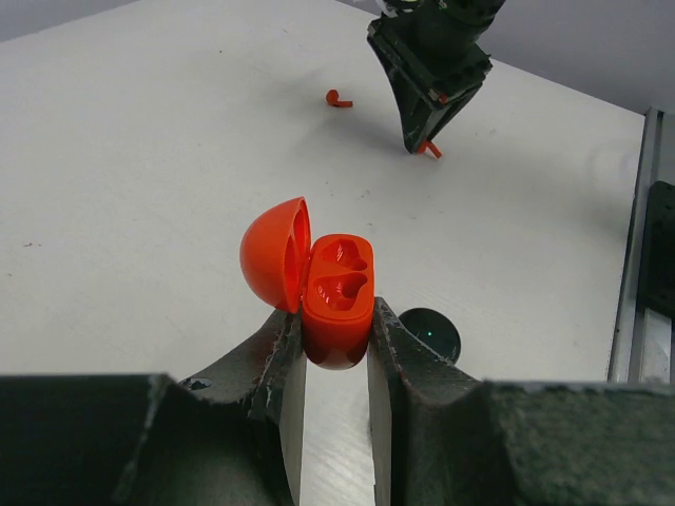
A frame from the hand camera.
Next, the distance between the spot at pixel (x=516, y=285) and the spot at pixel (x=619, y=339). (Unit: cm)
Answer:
Best guess: 8.8 centimetres.
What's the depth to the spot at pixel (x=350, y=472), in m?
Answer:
Estimated at 0.235 metres.
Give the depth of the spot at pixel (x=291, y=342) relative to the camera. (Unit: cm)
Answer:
It's about 10.2 centimetres away.
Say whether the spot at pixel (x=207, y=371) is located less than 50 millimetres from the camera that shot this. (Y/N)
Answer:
N
